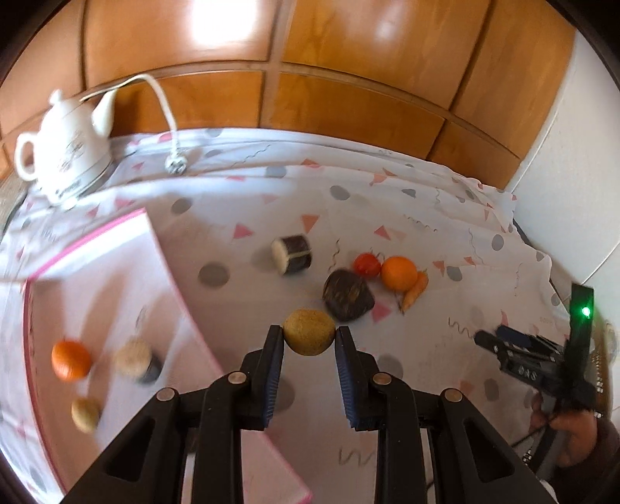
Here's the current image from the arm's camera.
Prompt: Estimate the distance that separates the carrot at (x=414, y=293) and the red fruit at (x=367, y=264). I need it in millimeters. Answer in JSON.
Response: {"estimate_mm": 64}

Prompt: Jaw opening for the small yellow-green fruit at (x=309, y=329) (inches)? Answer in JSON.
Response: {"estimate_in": 1.0}

